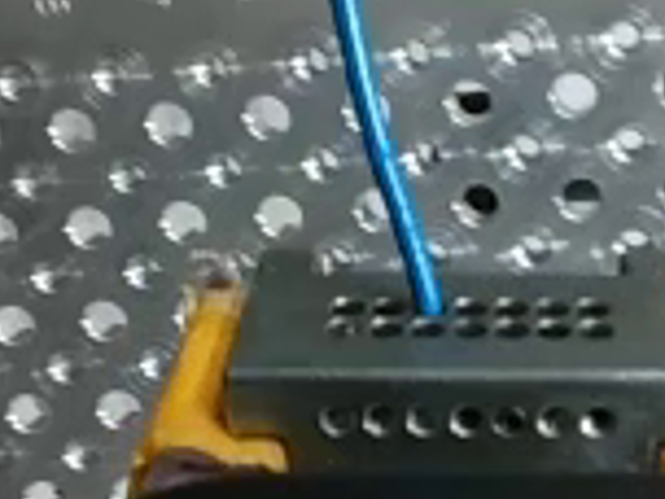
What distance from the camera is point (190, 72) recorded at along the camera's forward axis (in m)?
0.26

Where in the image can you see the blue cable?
(339, 6)

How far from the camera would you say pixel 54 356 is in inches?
11.23

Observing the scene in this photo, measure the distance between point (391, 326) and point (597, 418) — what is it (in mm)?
21

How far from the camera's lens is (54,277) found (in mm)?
282

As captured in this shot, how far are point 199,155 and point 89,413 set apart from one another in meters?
0.06

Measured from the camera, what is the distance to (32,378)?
288 millimetres

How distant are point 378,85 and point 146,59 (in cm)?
4.6

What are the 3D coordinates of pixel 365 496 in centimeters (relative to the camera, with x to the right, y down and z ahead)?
(0.2, 1.6, 8.6)

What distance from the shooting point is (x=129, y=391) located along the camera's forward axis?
0.28 metres

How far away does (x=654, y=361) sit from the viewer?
0.11m

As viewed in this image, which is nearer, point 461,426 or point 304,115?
point 461,426

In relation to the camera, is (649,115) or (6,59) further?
(6,59)

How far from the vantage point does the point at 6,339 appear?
28.7 centimetres

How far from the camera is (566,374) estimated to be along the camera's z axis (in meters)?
0.11

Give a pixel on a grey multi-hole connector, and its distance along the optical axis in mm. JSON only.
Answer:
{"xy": [461, 356], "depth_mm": 116}

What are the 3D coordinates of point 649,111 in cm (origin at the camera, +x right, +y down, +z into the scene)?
(6.0, -2.6, 24.4)

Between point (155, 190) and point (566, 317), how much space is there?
16.1cm

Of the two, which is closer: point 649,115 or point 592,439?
point 592,439
